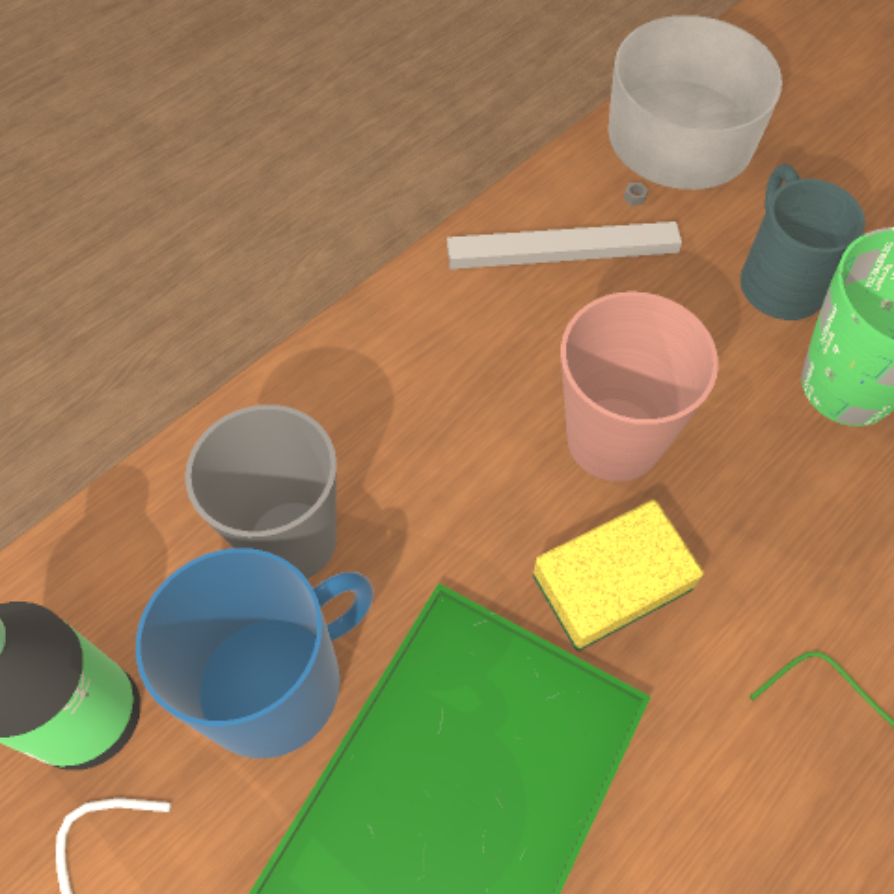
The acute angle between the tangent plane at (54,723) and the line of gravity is 0°.
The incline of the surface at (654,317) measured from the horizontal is 82°.
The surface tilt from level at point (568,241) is 2°.
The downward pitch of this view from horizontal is 62°.
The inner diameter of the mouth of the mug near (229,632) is 3.3 in.
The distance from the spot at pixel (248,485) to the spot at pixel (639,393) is 10.2 in.
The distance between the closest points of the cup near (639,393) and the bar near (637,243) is 4.7 in.
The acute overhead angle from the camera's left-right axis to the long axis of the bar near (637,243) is 6°.
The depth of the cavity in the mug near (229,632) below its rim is 3.9 in.
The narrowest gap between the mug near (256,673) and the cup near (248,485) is 0.3 in.
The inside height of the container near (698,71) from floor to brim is 2.3 in.
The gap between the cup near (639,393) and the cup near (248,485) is 5.3 in.
